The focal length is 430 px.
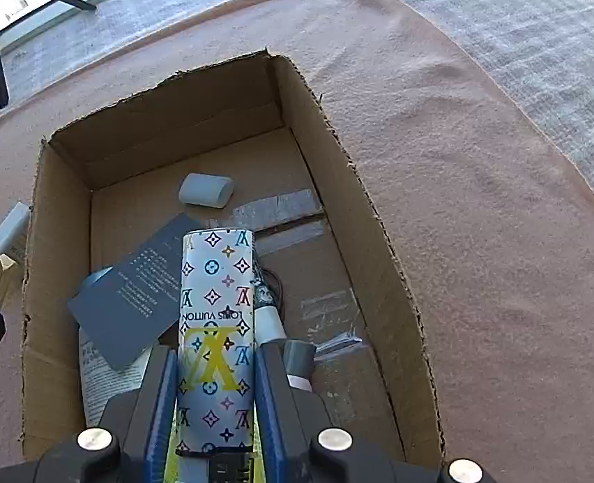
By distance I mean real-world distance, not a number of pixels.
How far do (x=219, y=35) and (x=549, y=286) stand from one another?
1.153 feet

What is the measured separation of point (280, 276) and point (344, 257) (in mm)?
37

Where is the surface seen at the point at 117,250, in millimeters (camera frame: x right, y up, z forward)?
(-116, -6, 263)

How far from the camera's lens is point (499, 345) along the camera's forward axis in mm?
211

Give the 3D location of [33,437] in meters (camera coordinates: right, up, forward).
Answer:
(-0.113, -0.089, 0.152)

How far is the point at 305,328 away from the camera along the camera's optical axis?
0.225 meters

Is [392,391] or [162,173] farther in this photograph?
[162,173]

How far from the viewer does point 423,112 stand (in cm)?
29.6

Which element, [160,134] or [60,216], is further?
[160,134]

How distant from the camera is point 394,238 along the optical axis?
9.87 inches

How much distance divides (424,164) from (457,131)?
4.1cm

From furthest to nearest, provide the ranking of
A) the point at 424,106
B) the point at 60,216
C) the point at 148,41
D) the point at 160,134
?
the point at 148,41 > the point at 424,106 > the point at 160,134 > the point at 60,216

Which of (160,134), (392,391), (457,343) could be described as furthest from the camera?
(160,134)

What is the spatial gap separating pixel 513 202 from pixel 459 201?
0.039 m

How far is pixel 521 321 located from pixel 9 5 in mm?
702

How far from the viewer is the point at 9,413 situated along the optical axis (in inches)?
8.54

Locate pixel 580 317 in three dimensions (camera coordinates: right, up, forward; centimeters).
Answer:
(17.0, -4.2, 21.1)

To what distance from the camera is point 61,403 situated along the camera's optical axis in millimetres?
181

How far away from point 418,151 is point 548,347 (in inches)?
5.89

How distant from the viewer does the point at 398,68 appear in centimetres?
32.2

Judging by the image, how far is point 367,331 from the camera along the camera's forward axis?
22.0 cm

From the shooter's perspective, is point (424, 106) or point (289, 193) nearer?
point (289, 193)

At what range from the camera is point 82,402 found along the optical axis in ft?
0.647
